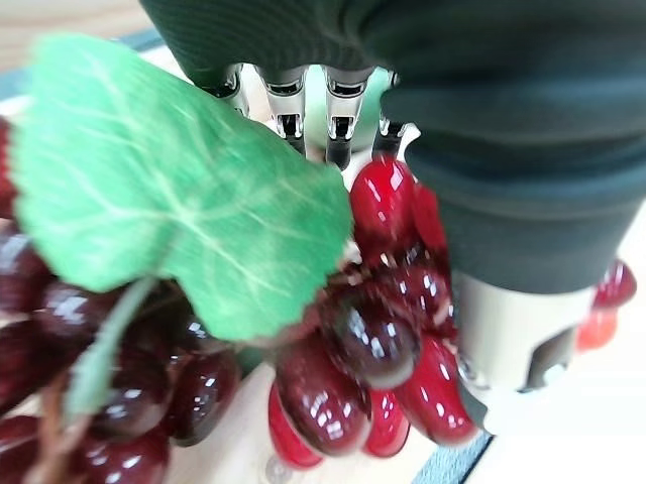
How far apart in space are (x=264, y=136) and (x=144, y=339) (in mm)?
65

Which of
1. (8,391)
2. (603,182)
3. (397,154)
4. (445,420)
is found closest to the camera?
(603,182)

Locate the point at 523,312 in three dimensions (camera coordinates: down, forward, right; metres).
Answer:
(0.011, 0.066, 0.040)

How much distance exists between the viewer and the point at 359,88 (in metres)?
0.119

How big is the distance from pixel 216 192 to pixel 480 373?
7.9 cm

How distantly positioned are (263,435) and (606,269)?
0.437 feet

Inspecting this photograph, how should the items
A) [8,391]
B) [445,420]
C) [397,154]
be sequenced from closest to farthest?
1. [8,391]
2. [445,420]
3. [397,154]

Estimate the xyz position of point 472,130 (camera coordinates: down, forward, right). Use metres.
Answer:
(-0.020, 0.048, 0.022)

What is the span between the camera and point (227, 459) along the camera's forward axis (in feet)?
0.426

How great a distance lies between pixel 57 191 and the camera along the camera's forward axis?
65 mm

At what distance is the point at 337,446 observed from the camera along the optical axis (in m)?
0.088

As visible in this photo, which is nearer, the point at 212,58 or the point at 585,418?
the point at 212,58

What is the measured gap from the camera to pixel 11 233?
3.13 inches

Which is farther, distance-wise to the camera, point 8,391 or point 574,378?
point 574,378

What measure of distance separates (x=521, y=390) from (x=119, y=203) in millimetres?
103

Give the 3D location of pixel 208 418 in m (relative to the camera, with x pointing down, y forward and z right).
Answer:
(0.054, 0.108, -0.041)

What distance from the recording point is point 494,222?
5.7 cm

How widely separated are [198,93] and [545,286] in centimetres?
9.0

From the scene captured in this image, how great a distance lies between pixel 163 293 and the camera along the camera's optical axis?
0.089 metres

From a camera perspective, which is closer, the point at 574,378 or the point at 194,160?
the point at 194,160

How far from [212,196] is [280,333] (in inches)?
1.67

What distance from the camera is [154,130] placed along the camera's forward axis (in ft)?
0.233

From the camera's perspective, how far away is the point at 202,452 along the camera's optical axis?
12.9 centimetres
